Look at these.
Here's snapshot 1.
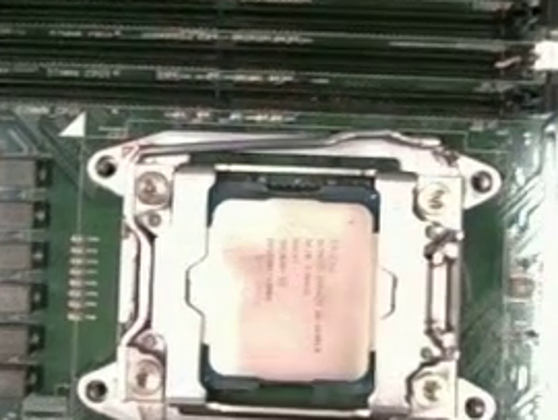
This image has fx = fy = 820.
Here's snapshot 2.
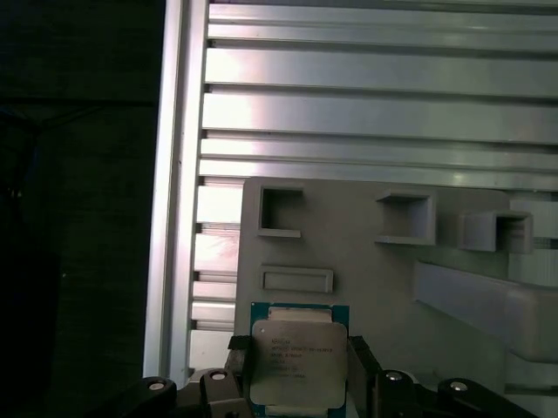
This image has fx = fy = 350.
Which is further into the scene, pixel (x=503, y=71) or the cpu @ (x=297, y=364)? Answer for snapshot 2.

Pixel (x=503, y=71)

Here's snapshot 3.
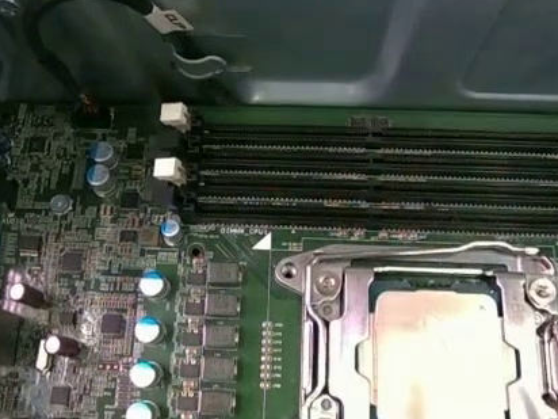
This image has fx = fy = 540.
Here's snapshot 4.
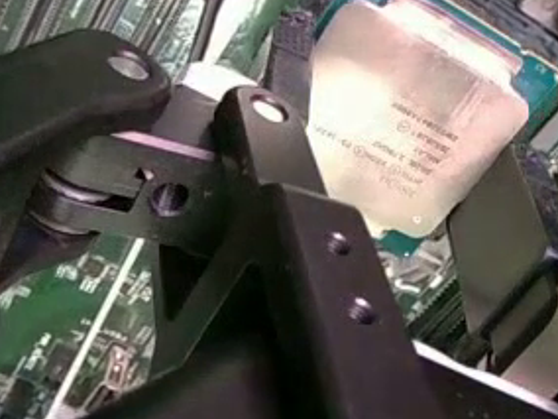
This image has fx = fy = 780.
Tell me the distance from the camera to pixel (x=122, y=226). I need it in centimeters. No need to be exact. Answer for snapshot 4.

About 11 cm

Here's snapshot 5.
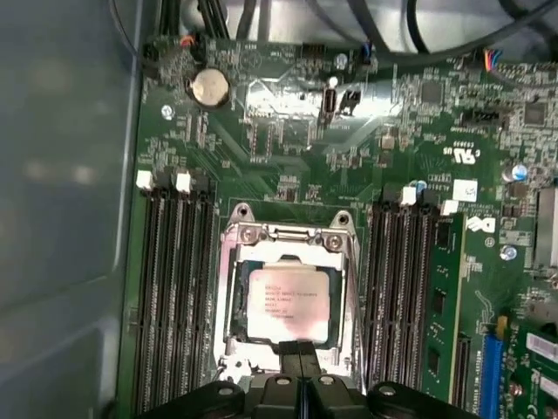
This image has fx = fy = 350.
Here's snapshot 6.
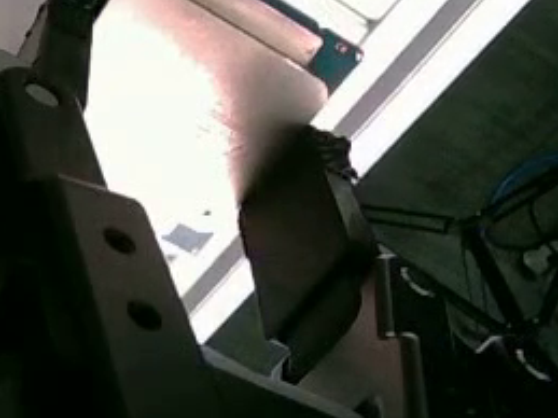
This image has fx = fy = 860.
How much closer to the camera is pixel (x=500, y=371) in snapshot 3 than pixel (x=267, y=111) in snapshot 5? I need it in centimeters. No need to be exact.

3 cm

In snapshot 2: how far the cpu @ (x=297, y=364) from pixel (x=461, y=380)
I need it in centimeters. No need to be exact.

About 7 cm

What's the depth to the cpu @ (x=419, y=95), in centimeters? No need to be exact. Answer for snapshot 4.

About 14 cm

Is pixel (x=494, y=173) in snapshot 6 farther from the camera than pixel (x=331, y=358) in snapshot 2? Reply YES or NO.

YES

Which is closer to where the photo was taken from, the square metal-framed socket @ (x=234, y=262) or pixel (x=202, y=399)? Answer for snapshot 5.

Pixel (x=202, y=399)

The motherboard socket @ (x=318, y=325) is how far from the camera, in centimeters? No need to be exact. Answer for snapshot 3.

About 17 cm

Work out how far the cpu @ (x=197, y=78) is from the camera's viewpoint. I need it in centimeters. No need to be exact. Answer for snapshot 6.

About 14 cm

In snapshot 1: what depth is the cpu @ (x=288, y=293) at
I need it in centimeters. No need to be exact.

About 20 cm

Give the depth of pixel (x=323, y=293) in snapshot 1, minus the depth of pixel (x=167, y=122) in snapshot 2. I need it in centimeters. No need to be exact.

-9 cm

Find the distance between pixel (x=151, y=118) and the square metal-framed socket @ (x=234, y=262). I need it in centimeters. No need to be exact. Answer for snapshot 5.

About 9 cm

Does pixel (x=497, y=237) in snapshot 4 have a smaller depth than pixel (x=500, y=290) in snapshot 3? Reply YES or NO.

YES

